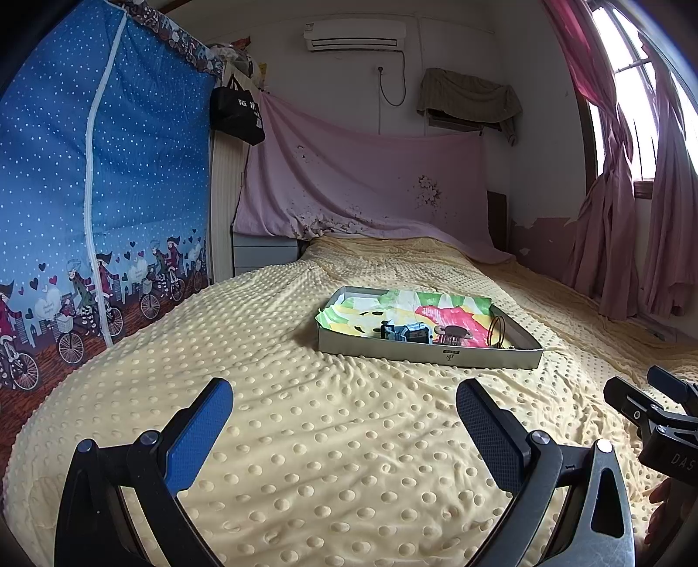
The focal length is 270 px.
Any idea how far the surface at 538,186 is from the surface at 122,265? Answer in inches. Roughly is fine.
approx 86 inches

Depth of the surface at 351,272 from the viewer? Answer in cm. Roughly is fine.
Approximately 84 centimetres.

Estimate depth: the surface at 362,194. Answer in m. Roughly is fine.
1.66 metres, roughly.

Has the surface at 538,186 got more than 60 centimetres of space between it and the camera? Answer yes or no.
Yes

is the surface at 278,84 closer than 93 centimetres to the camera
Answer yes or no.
No

